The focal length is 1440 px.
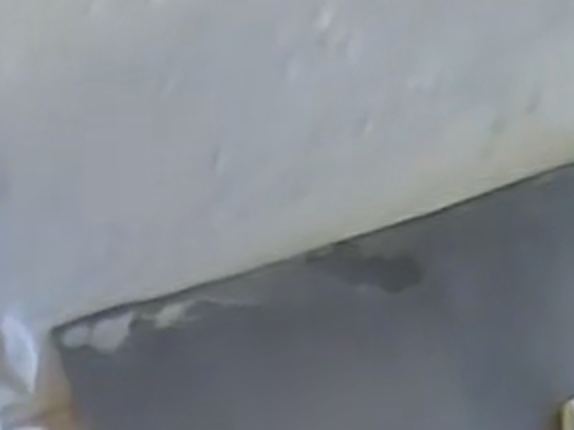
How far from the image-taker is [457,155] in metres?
0.702

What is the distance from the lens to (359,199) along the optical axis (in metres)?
0.690

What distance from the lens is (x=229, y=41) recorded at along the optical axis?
0.746m

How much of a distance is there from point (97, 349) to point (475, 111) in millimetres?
229

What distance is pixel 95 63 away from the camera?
0.730 meters

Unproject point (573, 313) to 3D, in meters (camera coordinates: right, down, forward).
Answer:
(0.119, 0.041, 0.611)

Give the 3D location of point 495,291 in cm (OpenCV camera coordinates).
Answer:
(8.8, 3.3, 62.2)

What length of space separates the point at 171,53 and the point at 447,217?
17.1cm

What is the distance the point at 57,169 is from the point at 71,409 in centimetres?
13.7

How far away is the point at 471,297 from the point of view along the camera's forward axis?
0.624 meters

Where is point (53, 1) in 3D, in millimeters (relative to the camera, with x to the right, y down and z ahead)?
(-121, -110, 745)

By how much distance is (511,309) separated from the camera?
0.614m

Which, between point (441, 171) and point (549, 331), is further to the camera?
point (441, 171)

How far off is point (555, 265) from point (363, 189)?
0.357 feet

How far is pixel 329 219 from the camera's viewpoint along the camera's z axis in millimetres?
683

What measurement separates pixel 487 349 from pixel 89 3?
0.935ft

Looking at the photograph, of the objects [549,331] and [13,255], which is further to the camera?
[13,255]

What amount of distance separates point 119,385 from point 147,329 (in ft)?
0.110

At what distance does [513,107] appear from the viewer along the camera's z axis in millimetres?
726

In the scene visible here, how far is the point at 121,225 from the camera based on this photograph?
68.1 centimetres
